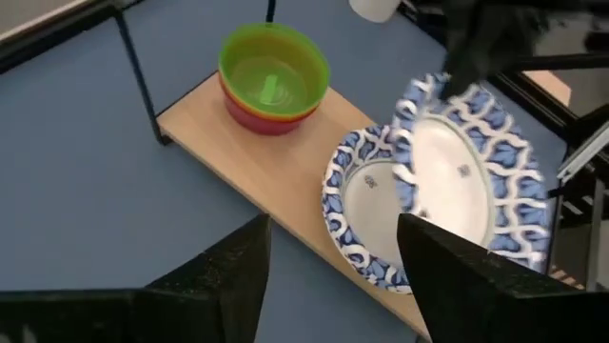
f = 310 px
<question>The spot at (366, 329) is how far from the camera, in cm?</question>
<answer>35.8 centimetres.</answer>
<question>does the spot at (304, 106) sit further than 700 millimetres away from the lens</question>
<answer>Nope.</answer>
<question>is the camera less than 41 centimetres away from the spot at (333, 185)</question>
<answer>Yep.</answer>
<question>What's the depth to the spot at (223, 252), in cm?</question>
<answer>7.5 centimetres.</answer>
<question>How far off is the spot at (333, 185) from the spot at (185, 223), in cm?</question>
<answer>17.3 centimetres.</answer>
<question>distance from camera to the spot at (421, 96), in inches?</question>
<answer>9.9 inches.</answer>
